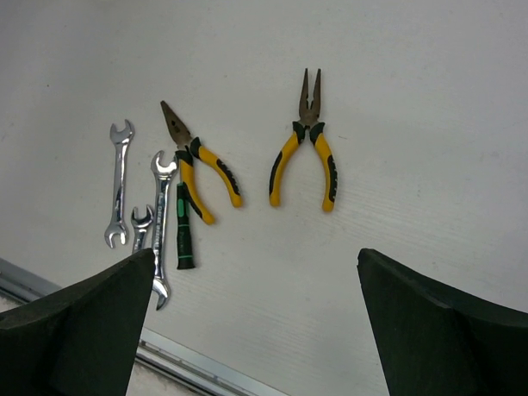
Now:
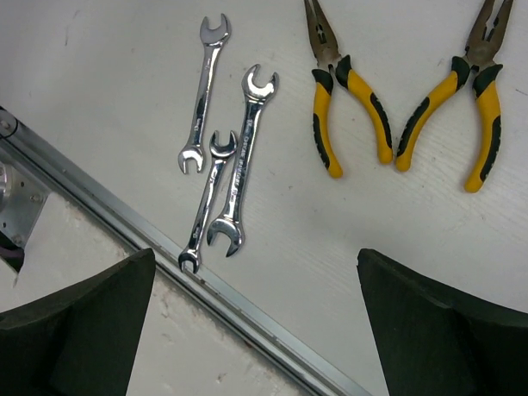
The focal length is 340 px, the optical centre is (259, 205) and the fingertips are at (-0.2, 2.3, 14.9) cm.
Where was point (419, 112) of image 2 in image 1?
[277, 162]
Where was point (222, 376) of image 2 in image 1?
out of view
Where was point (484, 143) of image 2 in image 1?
[326, 175]
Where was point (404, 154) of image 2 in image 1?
[272, 193]
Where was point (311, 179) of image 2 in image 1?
[205, 229]
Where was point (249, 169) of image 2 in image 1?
[166, 232]
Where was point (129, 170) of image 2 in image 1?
[62, 257]
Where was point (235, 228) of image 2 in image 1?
[161, 283]
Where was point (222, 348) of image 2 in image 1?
out of view
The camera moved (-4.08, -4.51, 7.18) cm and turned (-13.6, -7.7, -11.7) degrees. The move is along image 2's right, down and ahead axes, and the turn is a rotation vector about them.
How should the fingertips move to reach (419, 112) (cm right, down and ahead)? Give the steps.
Same point in image 1: (277, 162)
Lens distortion: small
Corrected for the turn = (277, 162) rotated by (13.6, 7.7, 11.7) degrees = (344, 85)
Shift in x = 344 - 419 = -75 px
Pixels from centre = 344 - 259 = 85 px
Depth = (focal length * move right - pixels from centre * move ahead) / shift = (340 * (-4.08) - 85 * 7.18) / (-75) = (-1387.2 - 610.3) / (-75) = -1997.5 / (-75) = 26.6 cm
Right of the camera = (x - centre x) * depth / focal length = (419 - 259) * 26.6 / 340 = 12.5 cm
Down from the camera = (y - centre y) * depth / focal length = (112 - 205) * 26.6 / 340 = -7.3 cm
Offset = (right, down, depth) - fingertips = (12.5, -7.3, 26.6) - (-0.2, 2.3, 14.9) = (12.7, -9.6, 11.7) cm
Between the fingers? no
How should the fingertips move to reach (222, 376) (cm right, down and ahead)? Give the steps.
Same point in image 1: out of view, so can't triangulate
Depth by eye ≈ 33.2 cm
Right of the camera ≈ -3.6 cm
Down from the camera ≈ 16.9 cm
Offset = (right, down, depth) - fingertips = (-3.6, 16.9, 33.2) - (-0.2, 2.3, 14.9) = (-3.4, 14.6, 18.3) cm
Between the fingers? no
